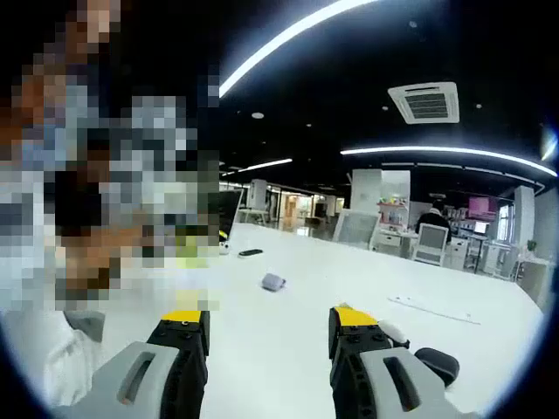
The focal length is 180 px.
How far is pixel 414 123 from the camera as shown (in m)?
1.843

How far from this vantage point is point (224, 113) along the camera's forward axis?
3.011 m

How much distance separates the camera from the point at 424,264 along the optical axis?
2.338 feet

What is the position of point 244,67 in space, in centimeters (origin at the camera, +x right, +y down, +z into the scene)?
(-33.0, -181.2, 160.4)

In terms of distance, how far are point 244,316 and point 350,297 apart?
0.268 meters

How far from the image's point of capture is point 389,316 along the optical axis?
0.973 feet

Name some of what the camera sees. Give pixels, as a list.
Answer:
- thin strip (432, 312)

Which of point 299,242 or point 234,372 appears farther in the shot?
point 299,242

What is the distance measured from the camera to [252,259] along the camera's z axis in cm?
66.4

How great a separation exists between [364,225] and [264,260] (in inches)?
47.77

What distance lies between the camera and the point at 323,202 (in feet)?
17.089

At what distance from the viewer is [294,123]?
10.462 feet

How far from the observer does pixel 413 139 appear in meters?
2.483

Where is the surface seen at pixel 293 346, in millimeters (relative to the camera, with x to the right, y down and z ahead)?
(31, 187, 227)

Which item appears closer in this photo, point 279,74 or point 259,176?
point 279,74

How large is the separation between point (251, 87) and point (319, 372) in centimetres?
302.3

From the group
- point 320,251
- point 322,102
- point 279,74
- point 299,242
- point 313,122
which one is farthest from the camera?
point 313,122

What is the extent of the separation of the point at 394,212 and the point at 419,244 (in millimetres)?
1622
